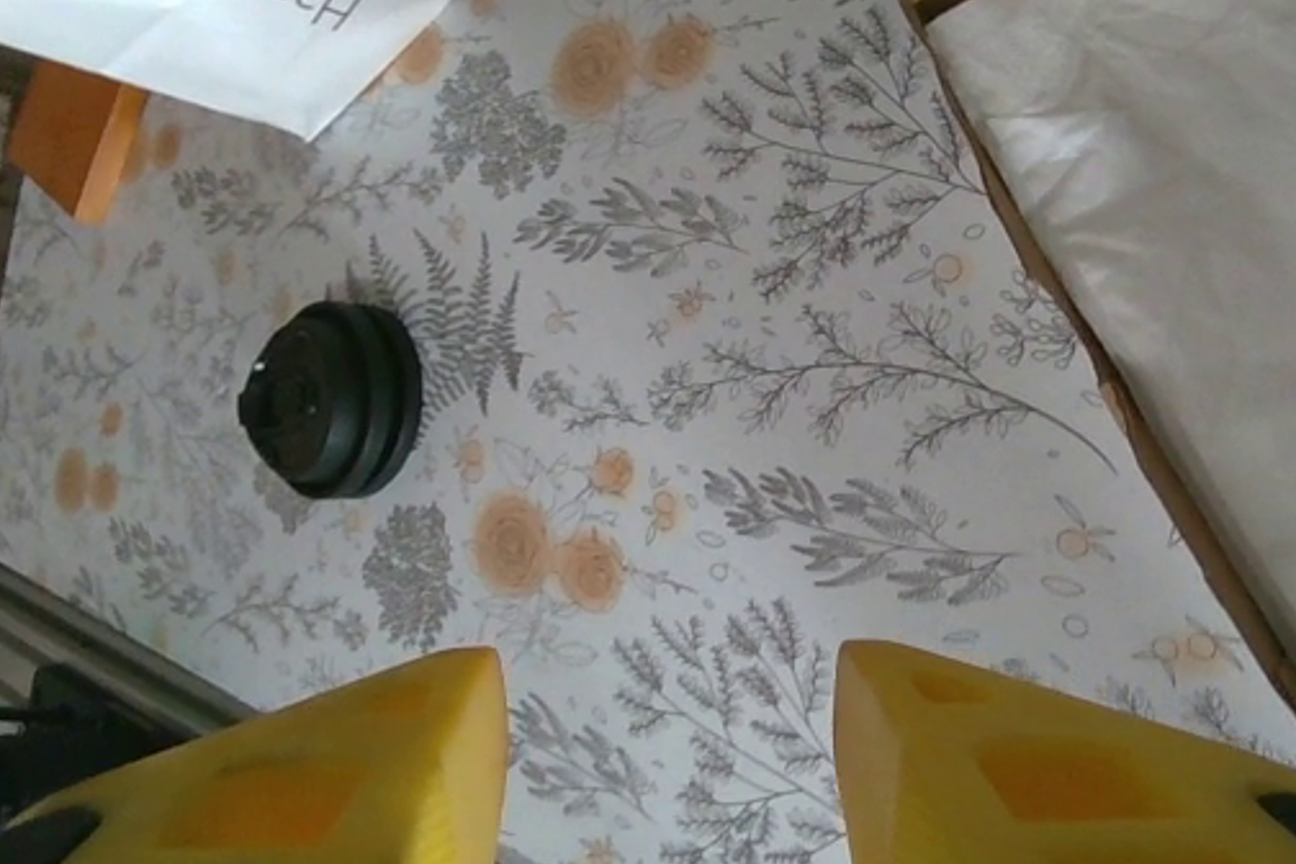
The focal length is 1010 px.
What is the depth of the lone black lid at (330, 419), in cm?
44.5
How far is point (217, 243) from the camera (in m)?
0.549
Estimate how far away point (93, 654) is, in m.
0.571
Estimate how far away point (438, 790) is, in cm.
6.9
